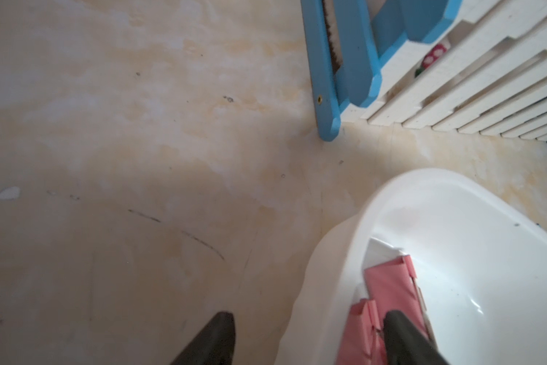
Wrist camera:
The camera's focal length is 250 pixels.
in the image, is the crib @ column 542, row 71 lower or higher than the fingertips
Higher
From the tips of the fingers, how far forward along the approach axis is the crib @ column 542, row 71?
9.7 centimetres
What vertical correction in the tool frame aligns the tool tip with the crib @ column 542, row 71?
Up 8.0 centimetres
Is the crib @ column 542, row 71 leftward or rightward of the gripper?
Right
